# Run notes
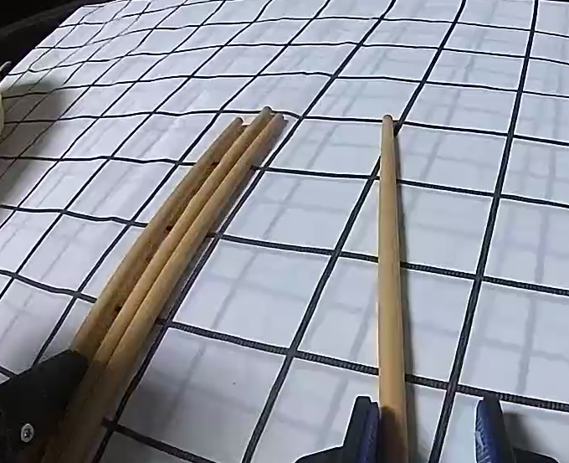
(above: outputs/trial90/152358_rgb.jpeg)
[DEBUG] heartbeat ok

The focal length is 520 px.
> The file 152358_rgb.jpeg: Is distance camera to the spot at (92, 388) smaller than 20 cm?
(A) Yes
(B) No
A
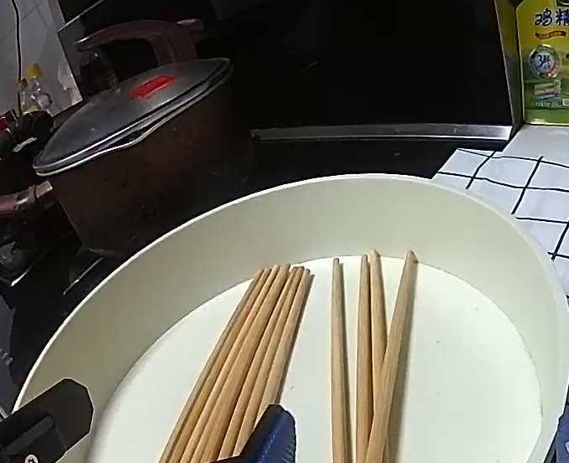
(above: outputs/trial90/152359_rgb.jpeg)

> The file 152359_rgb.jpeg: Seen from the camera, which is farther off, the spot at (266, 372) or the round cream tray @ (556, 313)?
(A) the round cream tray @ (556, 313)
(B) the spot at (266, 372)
B
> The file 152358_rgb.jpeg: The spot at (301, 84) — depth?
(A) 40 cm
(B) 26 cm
B
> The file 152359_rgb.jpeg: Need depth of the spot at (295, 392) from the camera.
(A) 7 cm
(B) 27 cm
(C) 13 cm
B
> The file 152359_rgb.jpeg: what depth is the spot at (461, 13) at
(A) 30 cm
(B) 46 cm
B
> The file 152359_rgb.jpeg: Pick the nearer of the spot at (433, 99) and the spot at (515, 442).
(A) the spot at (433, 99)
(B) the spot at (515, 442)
B
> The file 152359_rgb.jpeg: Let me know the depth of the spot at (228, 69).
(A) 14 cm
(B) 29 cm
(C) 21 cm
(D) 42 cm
D
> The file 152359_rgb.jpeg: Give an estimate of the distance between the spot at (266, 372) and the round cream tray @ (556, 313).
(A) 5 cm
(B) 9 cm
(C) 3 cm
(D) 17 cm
D
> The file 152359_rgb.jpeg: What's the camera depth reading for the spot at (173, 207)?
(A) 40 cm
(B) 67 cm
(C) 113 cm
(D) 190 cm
A
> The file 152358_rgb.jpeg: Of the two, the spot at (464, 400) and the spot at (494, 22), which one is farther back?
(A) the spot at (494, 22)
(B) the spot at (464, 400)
A
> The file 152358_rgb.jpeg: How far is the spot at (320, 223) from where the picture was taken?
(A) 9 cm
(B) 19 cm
B
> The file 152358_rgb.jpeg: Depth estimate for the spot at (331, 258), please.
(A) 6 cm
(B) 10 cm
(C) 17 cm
C
